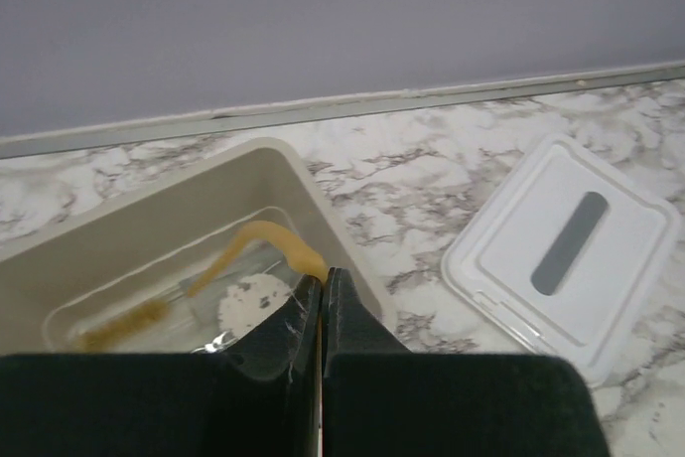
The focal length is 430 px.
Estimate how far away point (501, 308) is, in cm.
48.0
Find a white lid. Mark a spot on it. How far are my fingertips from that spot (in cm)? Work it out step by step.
Where the fingertips would meet: at (329, 278), depth ≈ 14.9 cm
White lid: at (555, 257), depth ≈ 50.9 cm
Forward = object depth - fingertip depth = 50.9 - 14.9 = 36.0 cm
Right of the fingertips ≈ 25.1 cm
Down from the fingertips ≈ 2.2 cm
Distance = √(forward² + right² + down²) = √(36.0² + 25.1² + 2.2²) = 43.9 cm
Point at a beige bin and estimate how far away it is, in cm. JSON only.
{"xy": [0, 297], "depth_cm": 34.3}
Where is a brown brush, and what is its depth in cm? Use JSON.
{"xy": [96, 340], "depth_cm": 42.7}
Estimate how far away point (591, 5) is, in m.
0.550
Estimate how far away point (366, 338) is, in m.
0.086
